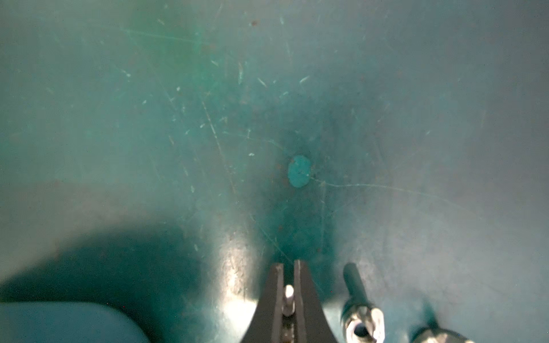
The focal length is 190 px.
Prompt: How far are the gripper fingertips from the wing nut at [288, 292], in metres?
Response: It measures 0.016 metres.

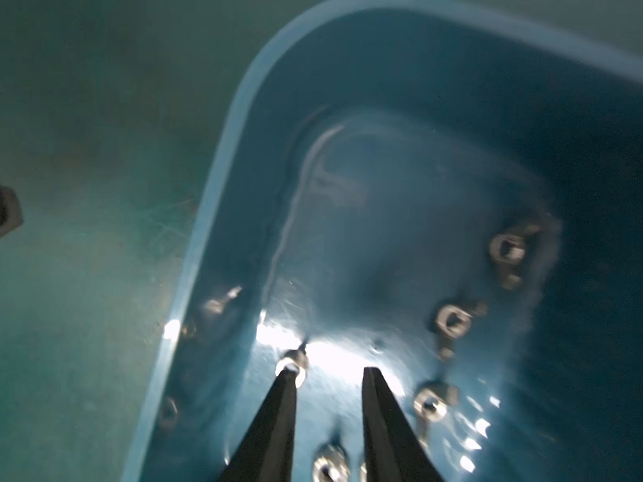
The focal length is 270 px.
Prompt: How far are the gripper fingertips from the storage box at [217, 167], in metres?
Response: It measures 0.079 metres.

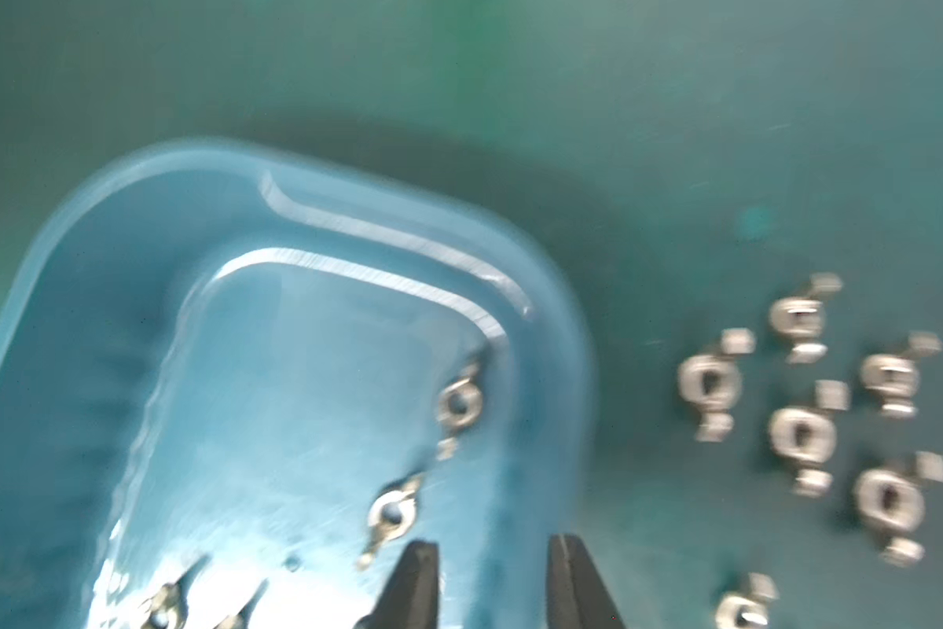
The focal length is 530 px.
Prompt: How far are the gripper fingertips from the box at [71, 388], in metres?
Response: It measures 0.150 metres.

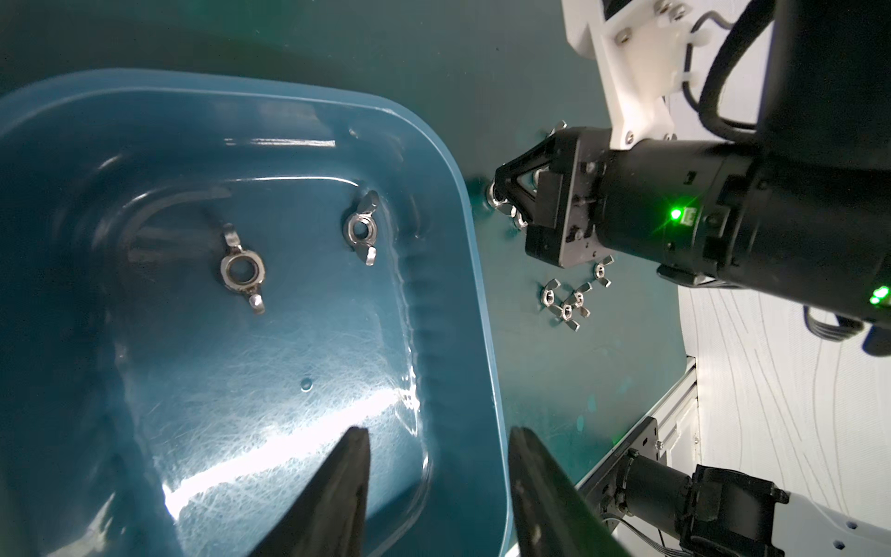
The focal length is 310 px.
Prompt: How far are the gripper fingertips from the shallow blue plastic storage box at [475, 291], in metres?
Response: It measures 0.085 metres.

